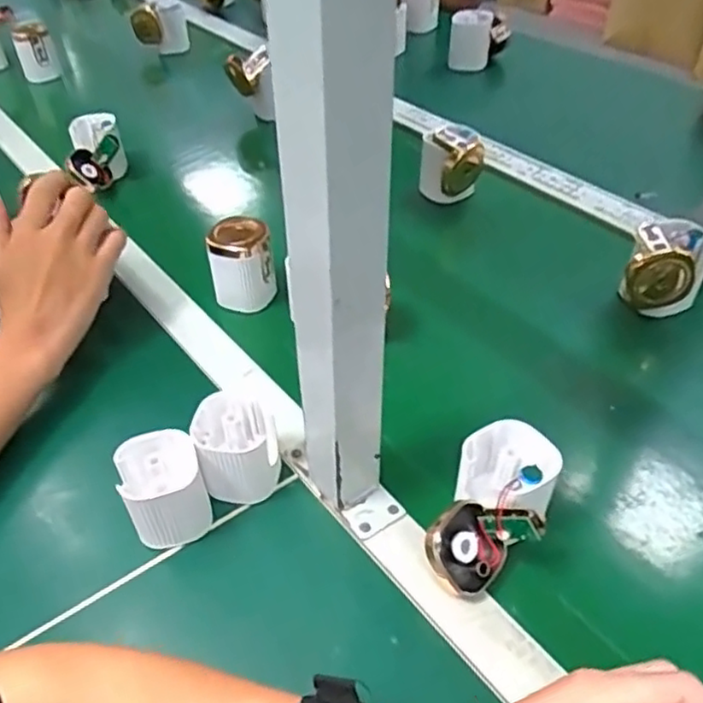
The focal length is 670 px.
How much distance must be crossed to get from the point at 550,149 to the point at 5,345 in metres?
0.85

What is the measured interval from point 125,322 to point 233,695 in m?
0.40

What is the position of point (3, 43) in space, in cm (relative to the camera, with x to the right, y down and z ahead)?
(-63.8, -56.2, 123.2)

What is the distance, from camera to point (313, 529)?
1.525 feet

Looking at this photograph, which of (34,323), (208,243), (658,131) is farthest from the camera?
(658,131)

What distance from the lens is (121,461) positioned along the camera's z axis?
431 mm

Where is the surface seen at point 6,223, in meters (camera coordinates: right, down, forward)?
(-0.307, -0.114, 0.581)

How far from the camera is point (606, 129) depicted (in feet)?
3.40

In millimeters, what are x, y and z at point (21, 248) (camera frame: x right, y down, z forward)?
(-278, -86, 551)

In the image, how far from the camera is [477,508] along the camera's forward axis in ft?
1.41

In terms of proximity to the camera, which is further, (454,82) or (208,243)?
(454,82)

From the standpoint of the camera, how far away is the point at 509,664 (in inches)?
15.52

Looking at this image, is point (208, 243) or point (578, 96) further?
point (578, 96)

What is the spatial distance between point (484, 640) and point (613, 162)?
2.724 ft

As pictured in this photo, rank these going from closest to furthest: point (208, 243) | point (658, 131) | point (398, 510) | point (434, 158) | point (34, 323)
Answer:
point (398, 510)
point (34, 323)
point (208, 243)
point (434, 158)
point (658, 131)

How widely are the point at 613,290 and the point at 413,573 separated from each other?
382 mm

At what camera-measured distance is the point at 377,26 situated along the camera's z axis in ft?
0.90

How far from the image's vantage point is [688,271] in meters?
0.60

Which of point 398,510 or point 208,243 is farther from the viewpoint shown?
point 208,243

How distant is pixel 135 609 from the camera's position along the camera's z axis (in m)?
0.42

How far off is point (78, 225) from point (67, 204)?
0.02m

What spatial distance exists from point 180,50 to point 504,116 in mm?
579

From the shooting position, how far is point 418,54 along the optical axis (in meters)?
1.15
